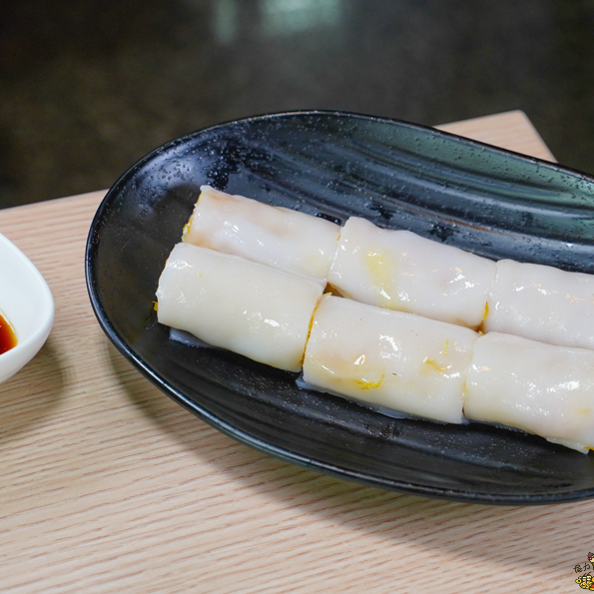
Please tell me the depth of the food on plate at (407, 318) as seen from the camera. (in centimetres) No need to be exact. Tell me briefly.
Maybe 35 cm.

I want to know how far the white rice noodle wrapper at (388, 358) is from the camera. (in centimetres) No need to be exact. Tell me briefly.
35 cm, roughly.

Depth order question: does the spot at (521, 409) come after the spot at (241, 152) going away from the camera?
No

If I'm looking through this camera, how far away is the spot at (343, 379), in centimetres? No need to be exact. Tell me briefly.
Somewhere near 35 cm.

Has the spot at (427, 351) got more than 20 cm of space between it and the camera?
Yes

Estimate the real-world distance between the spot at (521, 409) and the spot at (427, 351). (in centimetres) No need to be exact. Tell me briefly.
~3 cm

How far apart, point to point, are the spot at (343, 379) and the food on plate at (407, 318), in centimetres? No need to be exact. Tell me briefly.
Somewhere around 3 cm.

